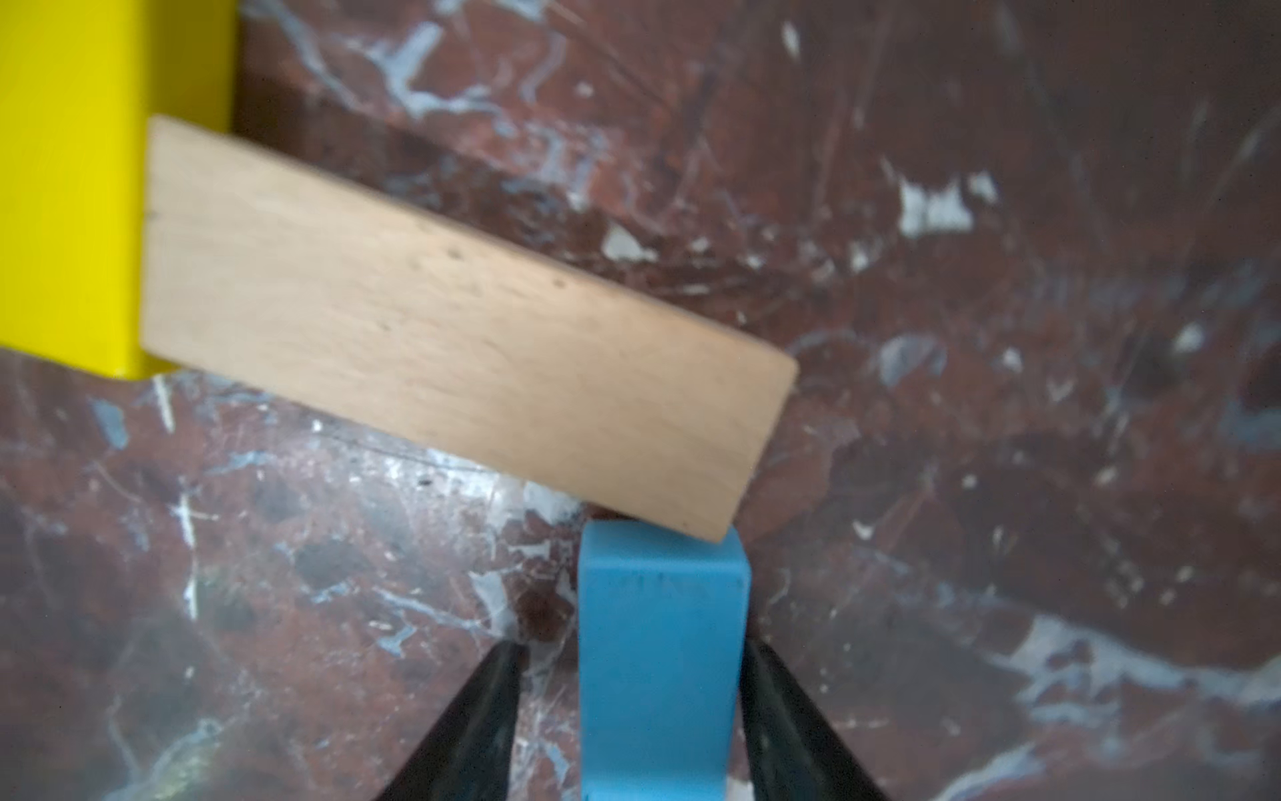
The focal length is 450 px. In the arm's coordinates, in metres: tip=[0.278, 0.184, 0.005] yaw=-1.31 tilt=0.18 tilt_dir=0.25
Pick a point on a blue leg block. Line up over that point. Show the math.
Blue leg block: at (662, 625)
Going straight down, the gripper lands at: (630, 658)
Offset right in the picture ≈ 0.006 m
Offset up in the picture ≈ 0.018 m
Picture right, in the arm's axes = (cos(yaw), sin(yaw)) = (cos(-1.31), sin(-1.31)) = (0.258, -0.966)
Picture up, in the arm's axes = (-sin(yaw), cos(yaw)) = (0.966, 0.258)
Move = offset right * picture right + offset up * picture up = 0.006 * (0.258, -0.966) + 0.018 * (0.966, 0.258) = (0.019, -0.001) m
New position = tip + move = (0.278, 0.184) + (0.019, -0.001) = (0.297, 0.183) m
Length of the move = sqrt(0.019^2 + (-0.001)^2) = 0.019 m
Lined up already (within 0.02 m)? 0.019 < 0.02, so yes
